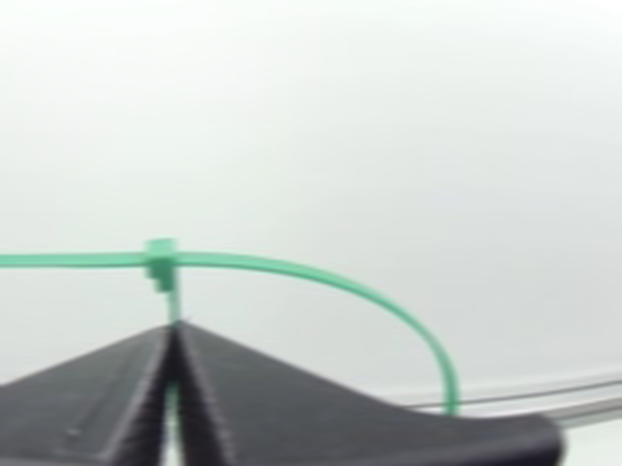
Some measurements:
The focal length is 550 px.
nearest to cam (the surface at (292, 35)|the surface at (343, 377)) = surface at (292, 35)
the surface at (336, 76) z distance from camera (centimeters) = 37.3
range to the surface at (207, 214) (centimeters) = 41.2
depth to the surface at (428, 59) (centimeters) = 37.5
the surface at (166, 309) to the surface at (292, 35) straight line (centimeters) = 24.7
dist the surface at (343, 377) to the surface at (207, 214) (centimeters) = 21.3
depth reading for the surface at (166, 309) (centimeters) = 45.1
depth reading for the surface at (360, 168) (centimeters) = 41.0
